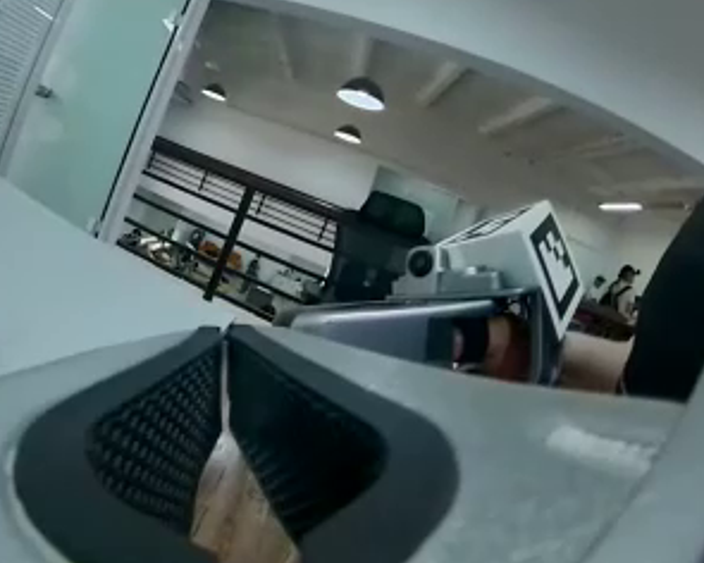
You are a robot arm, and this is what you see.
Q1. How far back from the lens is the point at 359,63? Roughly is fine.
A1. 187 in.

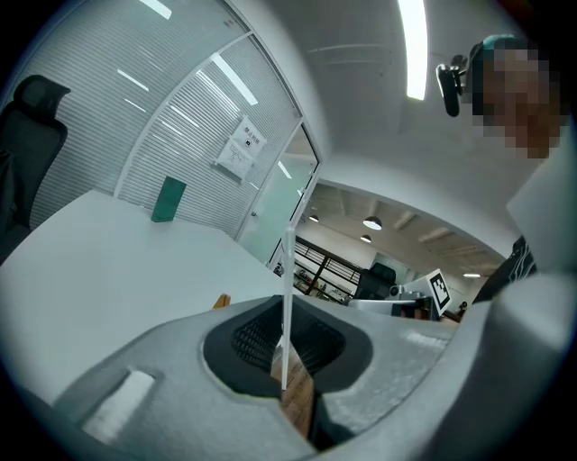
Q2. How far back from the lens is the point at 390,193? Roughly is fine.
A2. 71 in.

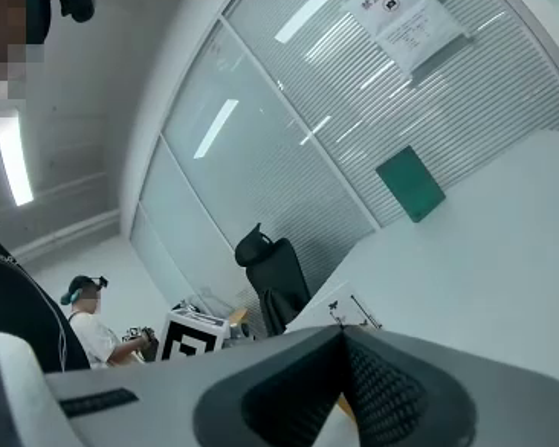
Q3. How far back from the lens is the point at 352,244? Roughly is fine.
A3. 49 in.

